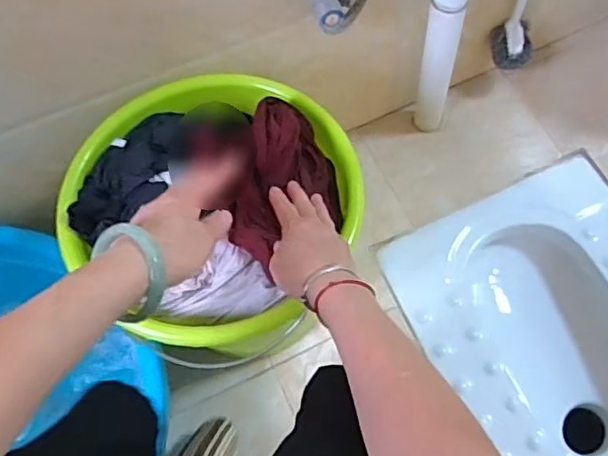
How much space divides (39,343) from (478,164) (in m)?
0.78

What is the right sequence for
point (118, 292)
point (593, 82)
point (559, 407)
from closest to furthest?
point (118, 292)
point (559, 407)
point (593, 82)

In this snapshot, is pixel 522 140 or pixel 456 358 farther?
pixel 522 140

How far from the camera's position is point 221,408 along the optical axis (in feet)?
2.70

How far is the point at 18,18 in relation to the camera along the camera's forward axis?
0.60 meters

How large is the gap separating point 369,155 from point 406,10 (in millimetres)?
271

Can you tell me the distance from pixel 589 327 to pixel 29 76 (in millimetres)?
877

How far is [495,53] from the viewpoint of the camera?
3.036ft

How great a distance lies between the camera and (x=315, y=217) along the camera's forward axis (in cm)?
56.3

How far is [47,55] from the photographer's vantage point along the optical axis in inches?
25.67

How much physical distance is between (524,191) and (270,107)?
0.52 m

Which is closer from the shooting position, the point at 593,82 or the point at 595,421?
the point at 595,421

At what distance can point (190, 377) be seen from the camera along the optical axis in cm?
82.7

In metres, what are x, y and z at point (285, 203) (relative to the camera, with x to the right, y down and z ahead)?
(-0.015, -0.023, 0.561)

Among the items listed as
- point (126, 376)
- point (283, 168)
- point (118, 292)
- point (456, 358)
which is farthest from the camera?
point (456, 358)

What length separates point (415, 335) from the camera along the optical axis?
0.84m

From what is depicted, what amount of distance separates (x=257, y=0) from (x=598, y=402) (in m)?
0.81

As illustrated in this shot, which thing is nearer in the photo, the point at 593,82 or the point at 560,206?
the point at 560,206

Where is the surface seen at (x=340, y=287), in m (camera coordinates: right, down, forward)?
(0.030, 0.046, 0.435)

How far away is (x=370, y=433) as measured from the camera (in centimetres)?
36.3

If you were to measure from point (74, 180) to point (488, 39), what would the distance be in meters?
0.66

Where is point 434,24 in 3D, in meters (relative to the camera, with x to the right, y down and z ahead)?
(0.178, -0.274, 0.761)

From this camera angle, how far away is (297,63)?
78.4 centimetres
